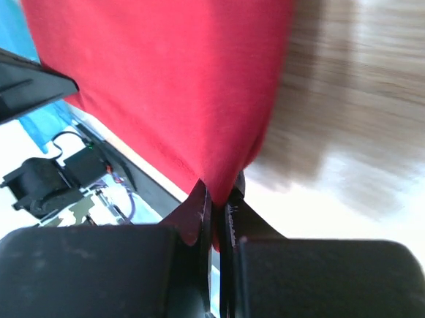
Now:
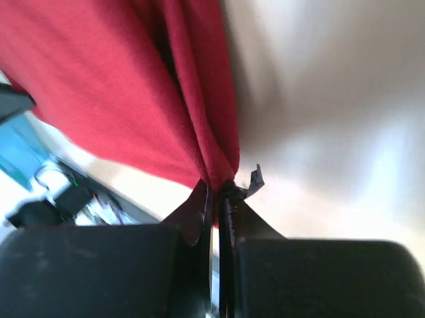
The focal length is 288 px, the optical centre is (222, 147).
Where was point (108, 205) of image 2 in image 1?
[123, 185]
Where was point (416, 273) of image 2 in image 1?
on the gripper
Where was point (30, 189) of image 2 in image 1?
[45, 152]
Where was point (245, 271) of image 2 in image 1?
on the gripper
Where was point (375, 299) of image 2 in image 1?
on the gripper
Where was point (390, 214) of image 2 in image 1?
out of view
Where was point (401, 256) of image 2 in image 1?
on the gripper
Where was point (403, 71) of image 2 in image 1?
out of view
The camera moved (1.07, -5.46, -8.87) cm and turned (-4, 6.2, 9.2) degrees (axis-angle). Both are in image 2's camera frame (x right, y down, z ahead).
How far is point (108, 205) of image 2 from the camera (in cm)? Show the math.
In image 1: (123, 185)
Lens distortion: small
Without the rotation = (123, 185) rotated by (4, -6.2, -9.2) degrees = (94, 184)
Disparity in y = 184 - 205 = -21 px
Pixels from centre = 184 - 147 = 37 px
Depth = (focal length · move down - pixels from centre · move ahead) / disparity = (288 · (-5.46) - 37 · (-8.87)) / (-21) = (-1572.48 - (-328.19)) / (-21) = -1244.29 / (-21) = 59.3 cm
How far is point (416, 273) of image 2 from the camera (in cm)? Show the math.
In image 1: it moves with the camera, so can't triangulate
Estimated depth ≈ 3.2 cm
